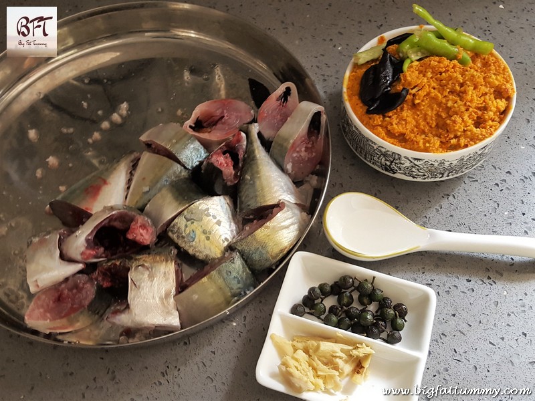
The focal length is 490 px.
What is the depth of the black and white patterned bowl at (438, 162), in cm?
35.8
